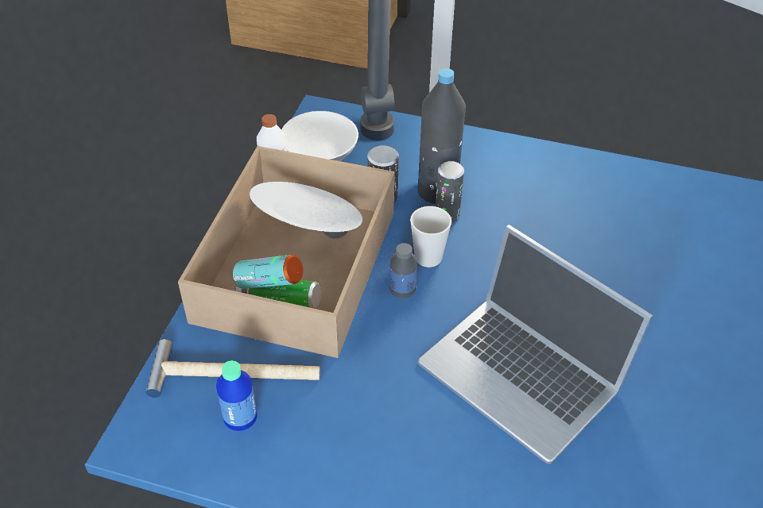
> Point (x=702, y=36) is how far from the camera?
354 cm
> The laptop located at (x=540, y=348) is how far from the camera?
163 cm
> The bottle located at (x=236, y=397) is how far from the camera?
145 cm
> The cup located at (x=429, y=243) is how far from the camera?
172 cm
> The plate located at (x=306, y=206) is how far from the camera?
178 cm
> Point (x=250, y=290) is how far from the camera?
166 cm
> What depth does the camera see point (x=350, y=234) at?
184 cm
